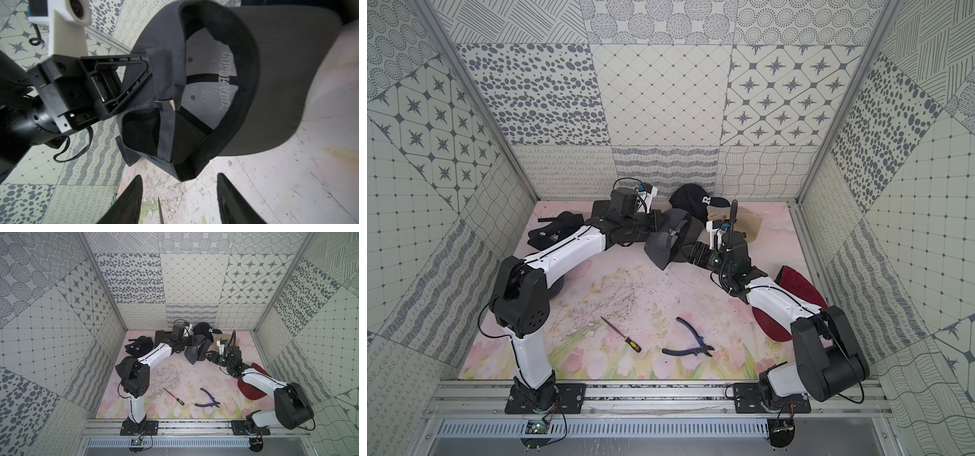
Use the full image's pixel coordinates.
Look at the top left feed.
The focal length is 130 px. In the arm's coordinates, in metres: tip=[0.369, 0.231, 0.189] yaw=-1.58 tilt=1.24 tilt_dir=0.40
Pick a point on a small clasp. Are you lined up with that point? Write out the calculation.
Small clasp: pixel (172, 104)
Spot straight below the gripper: (265, 190)
Gap right in the image ≈ -0.004 m
Gap up in the image ≈ 0.064 m
Image right, in the arm's axes = (cos(yaw), sin(yaw)) = (cos(-1.58), sin(-1.58)) = (-0.009, -1.000)
Image up, in the arm's axes = (-sin(yaw), cos(yaw)) = (1.000, -0.009)
Move = gap right × image right + gap up × image up = -0.004 × (-0.009, -1.000) + 0.064 × (1.000, -0.009) = (0.064, 0.003) m
Target = tip + move = (0.369, 0.231) + (0.064, 0.003) = (0.433, 0.234) m
Distance to move = √(0.064² + 0.003²) = 0.064 m
Lined up (within 0.02 m)? 0.064 ≥ 0.02, so no
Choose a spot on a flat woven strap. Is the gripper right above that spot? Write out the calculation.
Flat woven strap: pixel (165, 132)
Spot straight below the gripper: (265, 190)
Gap right in the image ≈ -0.029 m
Gap up in the image ≈ 0.049 m
Image right, in the arm's axes = (cos(yaw), sin(yaw)) = (cos(-1.58), sin(-1.58)) = (-0.009, -1.000)
Image up, in the arm's axes = (-sin(yaw), cos(yaw)) = (1.000, -0.009)
Move = gap right × image right + gap up × image up = -0.029 × (-0.009, -1.000) + 0.049 × (1.000, -0.009) = (0.049, 0.029) m
Target = tip + move = (0.369, 0.231) + (0.049, 0.029) = (0.418, 0.260) m
Distance to move = √(0.049² + 0.029²) = 0.057 m
Lined up (within 0.02 m)? 0.057 ≥ 0.02, so no
